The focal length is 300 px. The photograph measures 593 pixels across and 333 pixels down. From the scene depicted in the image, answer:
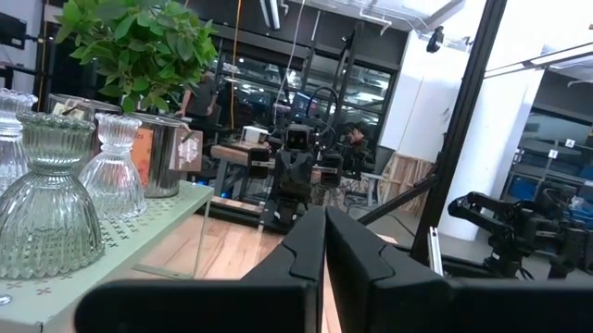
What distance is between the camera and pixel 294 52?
3586 millimetres

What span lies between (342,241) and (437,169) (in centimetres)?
73.7

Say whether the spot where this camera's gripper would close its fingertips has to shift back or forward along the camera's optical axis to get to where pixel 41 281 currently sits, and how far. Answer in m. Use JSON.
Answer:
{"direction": "forward", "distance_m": 0.065}

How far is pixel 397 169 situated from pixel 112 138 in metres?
3.84

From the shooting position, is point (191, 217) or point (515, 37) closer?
point (191, 217)

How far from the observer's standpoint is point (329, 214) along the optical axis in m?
0.10

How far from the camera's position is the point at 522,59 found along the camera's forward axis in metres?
3.06

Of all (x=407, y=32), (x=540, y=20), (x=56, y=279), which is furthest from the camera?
(x=407, y=32)

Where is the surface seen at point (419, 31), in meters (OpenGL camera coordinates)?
(1.463, 1.666, -3.615)

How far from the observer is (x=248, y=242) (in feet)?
2.33

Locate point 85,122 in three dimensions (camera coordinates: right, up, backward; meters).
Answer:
(-0.146, 0.032, -0.204)

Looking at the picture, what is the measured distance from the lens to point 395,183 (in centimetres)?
389.2

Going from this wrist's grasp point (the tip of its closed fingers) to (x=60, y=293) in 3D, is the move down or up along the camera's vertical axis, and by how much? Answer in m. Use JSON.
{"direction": "down", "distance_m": 0.052}

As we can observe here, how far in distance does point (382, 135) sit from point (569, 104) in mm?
2124

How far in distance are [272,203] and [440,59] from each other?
3651 millimetres

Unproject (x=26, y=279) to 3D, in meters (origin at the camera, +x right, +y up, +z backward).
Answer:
(-0.157, -0.064, -0.171)

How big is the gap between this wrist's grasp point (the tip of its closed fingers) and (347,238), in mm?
31

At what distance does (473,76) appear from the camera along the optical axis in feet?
2.17

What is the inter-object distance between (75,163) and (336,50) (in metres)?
3.69

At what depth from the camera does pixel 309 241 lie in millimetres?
76

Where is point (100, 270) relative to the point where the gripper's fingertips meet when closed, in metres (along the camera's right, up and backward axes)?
(-0.144, -0.050, -0.091)

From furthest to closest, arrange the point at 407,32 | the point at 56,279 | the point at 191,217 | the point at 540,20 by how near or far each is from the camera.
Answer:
1. the point at 407,32
2. the point at 540,20
3. the point at 191,217
4. the point at 56,279

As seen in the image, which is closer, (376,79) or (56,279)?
(56,279)

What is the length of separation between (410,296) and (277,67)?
3.79 metres

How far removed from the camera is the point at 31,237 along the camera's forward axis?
0.18m

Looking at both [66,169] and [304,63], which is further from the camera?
[304,63]

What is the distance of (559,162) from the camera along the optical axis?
3.48 metres
